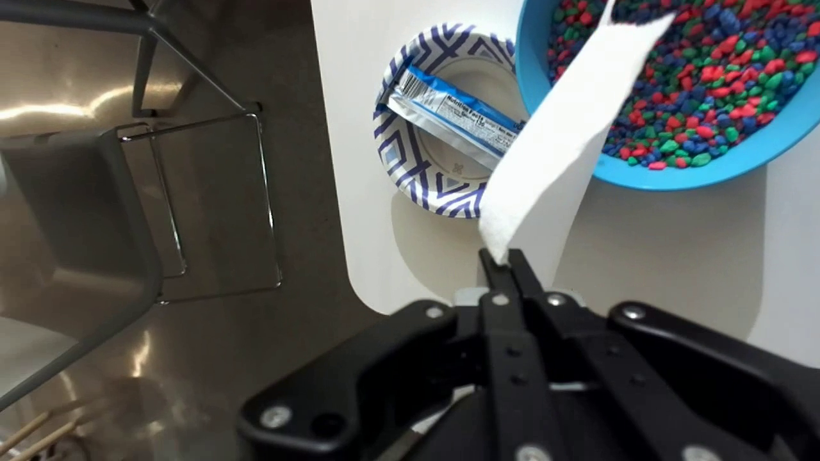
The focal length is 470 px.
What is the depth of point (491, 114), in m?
0.357
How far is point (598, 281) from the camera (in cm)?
37.9
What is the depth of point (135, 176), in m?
1.589
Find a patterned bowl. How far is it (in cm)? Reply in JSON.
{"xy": [416, 168], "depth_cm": 39.6}
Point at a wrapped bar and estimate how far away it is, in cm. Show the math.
Pixel: (456, 113)
Endpoints: (437, 137), (463, 91)
Size in the image = √((463 − 437)² + (137 − 91)²) = 53 px
Real size ≈ 3.9 cm
Depth = focal length × real size ÷ size in the image = 470 × 3.9 ÷ 53 = 34.6 cm
